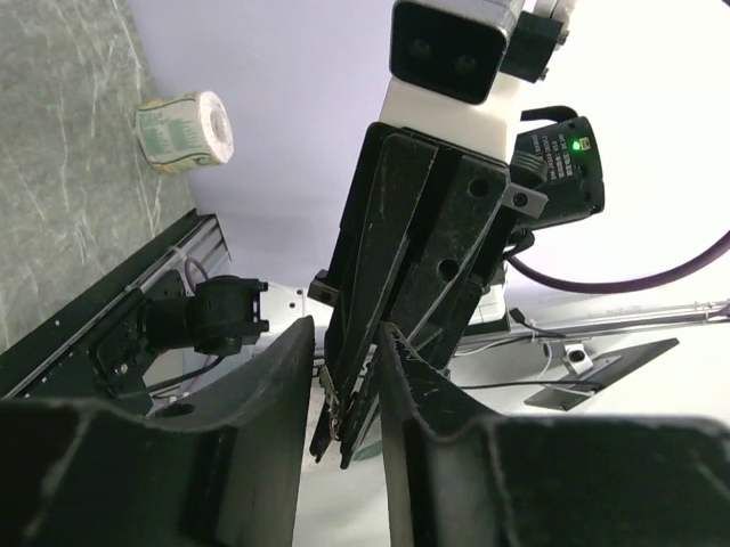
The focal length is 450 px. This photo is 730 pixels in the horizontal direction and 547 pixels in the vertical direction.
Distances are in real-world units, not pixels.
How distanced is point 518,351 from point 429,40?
81.1 cm

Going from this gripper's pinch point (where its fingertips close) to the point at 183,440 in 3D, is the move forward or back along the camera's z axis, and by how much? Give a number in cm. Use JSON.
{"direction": "back", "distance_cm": 10.0}

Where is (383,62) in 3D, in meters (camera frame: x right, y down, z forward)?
(0.030, -0.317, 0.657)

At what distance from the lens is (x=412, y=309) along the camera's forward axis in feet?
0.554

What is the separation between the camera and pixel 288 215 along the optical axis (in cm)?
77.8

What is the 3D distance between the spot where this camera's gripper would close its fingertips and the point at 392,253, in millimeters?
37

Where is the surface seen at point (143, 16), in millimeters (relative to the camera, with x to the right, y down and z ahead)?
(-316, -374, 634)

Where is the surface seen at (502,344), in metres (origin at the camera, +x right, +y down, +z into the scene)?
(0.274, 0.135, 0.879)

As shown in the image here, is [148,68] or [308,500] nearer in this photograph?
[148,68]

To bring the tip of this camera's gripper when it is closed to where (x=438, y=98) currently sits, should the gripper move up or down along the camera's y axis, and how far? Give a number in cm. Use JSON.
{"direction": "up", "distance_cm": 8.6}

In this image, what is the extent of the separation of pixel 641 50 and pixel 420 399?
765 mm

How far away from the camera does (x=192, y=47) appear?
0.660 m

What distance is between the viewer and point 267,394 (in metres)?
0.087

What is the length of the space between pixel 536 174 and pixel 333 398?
0.532 feet

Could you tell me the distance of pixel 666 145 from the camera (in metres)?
0.703

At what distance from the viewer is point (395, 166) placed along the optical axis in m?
0.168

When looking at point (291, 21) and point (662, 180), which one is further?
point (662, 180)

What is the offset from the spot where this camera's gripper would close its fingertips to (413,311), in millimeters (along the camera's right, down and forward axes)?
(25, -4, 19)

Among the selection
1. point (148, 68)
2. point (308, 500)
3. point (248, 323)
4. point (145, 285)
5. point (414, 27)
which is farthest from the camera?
point (308, 500)

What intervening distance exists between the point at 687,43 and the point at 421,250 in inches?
27.92

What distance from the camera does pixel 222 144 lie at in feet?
2.047

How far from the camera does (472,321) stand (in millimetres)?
512

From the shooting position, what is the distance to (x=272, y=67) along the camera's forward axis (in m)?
0.668

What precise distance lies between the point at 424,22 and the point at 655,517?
160mm

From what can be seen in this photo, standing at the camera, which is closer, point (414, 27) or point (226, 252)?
point (414, 27)

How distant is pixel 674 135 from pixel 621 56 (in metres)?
0.159

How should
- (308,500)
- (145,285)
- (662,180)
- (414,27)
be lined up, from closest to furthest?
(414,27) → (145,285) → (662,180) → (308,500)
